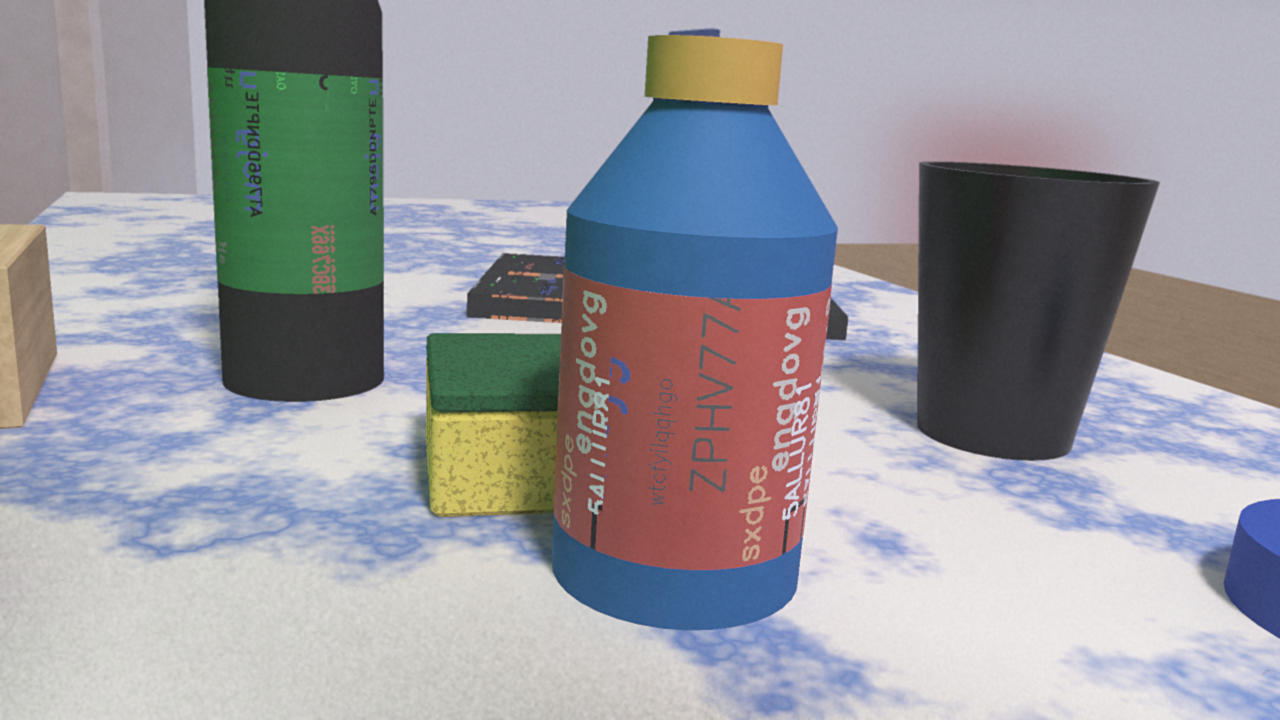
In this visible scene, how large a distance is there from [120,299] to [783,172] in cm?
40.8

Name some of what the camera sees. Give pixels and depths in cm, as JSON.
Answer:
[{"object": "bottle", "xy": [692, 351], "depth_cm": 20.8}]

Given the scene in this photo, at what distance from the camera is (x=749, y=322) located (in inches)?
8.18

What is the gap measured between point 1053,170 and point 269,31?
287 millimetres

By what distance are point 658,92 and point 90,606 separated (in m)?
0.167

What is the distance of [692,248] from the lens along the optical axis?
20.2 centimetres

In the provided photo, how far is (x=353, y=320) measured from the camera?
36.6 centimetres

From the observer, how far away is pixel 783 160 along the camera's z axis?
0.215m

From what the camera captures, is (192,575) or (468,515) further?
(468,515)

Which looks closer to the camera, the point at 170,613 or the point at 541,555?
the point at 170,613

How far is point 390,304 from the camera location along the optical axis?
527 mm

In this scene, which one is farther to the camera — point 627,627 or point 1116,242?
point 1116,242

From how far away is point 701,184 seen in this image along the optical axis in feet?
0.675

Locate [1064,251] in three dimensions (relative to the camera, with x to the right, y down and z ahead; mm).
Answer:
(136, -35, 321)

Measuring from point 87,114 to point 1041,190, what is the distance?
102.08 inches

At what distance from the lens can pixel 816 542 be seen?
274 millimetres

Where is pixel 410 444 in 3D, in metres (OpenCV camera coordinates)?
(-0.075, 0.028, 0.328)

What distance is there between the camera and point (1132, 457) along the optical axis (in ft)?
1.182
